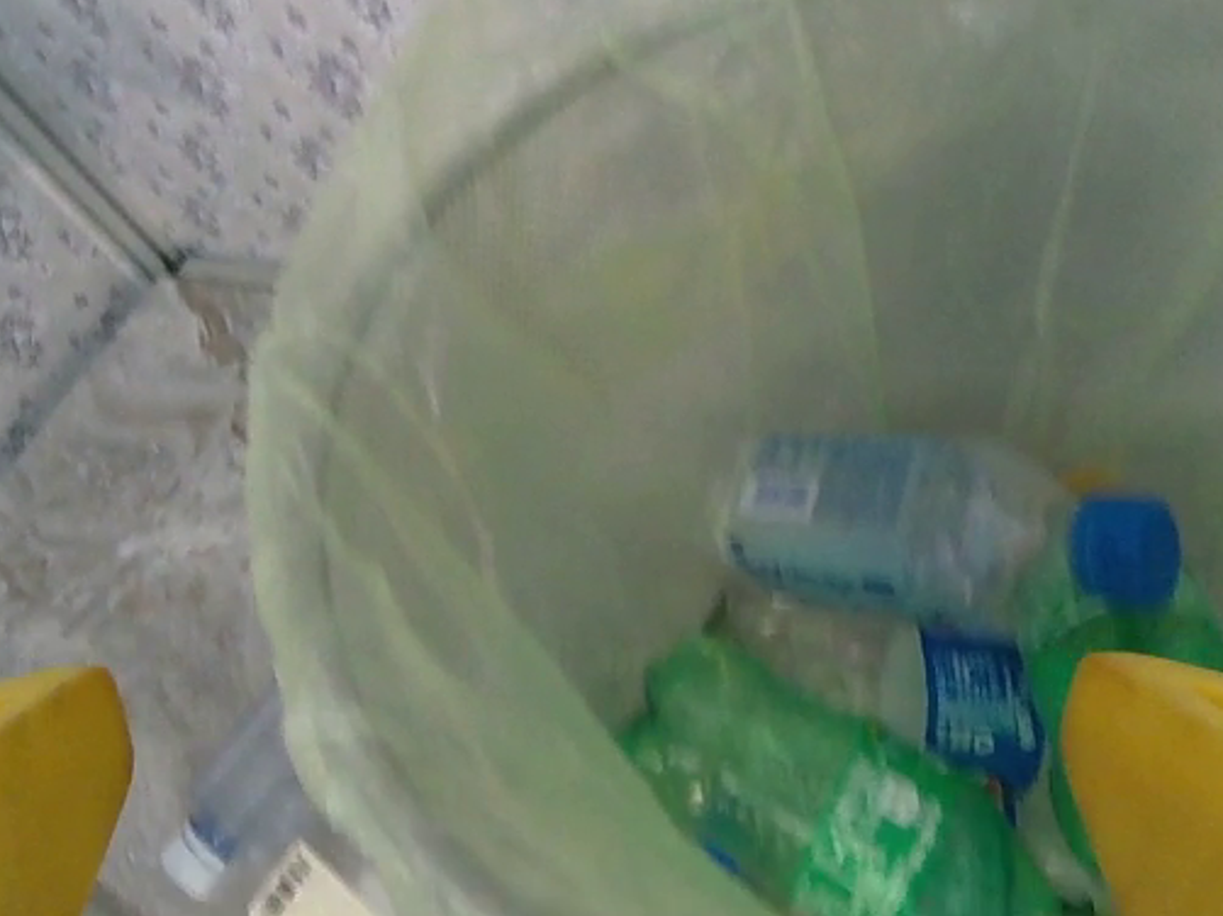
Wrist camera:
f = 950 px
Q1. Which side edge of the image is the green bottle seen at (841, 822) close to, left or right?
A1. right

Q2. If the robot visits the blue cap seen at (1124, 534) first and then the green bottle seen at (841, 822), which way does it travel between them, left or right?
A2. left

